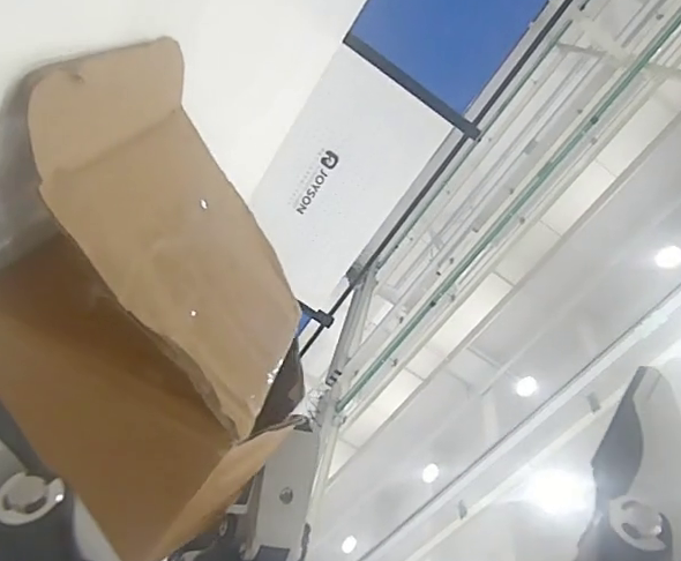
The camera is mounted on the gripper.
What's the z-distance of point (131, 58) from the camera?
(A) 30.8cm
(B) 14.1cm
(B) 14.1cm
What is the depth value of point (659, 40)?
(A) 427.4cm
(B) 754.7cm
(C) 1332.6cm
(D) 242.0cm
(A) 427.4cm
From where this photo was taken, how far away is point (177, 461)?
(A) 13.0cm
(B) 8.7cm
(A) 13.0cm
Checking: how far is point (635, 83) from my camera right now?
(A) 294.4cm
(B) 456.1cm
(B) 456.1cm
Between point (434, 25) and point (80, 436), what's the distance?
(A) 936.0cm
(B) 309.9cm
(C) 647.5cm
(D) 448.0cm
(B) 309.9cm
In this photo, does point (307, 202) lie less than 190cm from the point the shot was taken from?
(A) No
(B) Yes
(A) No
